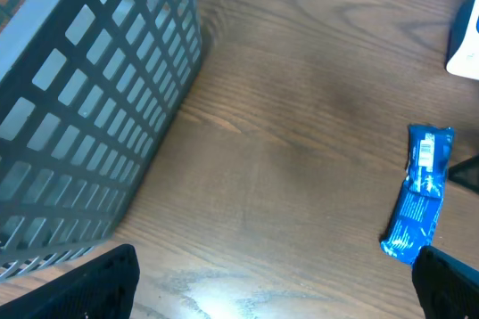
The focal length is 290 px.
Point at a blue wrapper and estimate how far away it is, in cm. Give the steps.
Position in the image: (421, 197)
Edges: (402, 261), (435, 128)
Span in the image = sqrt((435 - 402)**2 + (261 - 128)**2) = 137 px
Actual span ~ 18.8 cm
Distance = focal length * actual span / span in the image = 290 * 18.8 / 137 = 39.8 cm
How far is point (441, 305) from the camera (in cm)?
8.2
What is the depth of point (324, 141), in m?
0.419
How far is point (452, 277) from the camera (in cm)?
7.5
